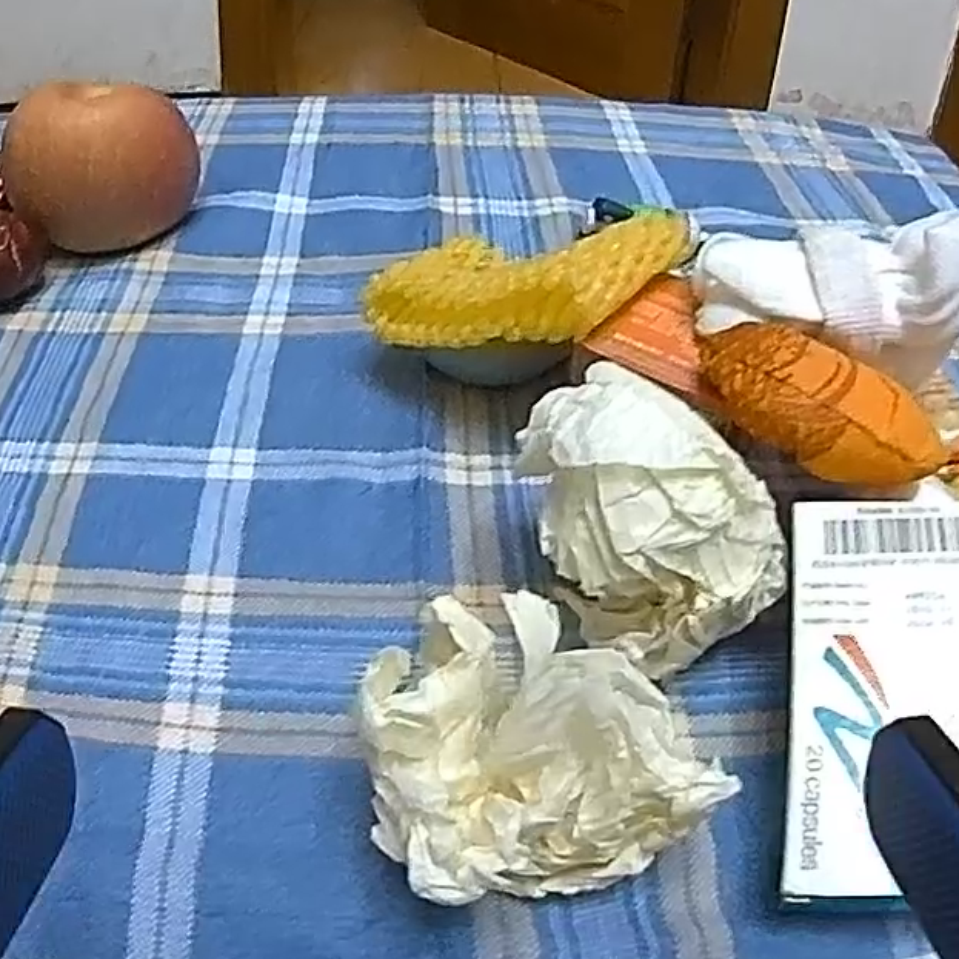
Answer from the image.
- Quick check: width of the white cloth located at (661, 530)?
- 4.3 cm.
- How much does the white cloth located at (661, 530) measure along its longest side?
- 6.4 cm.
